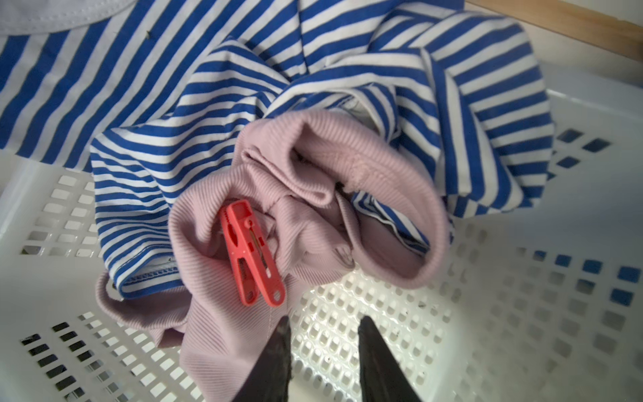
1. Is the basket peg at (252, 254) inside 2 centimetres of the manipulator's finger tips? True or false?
False.
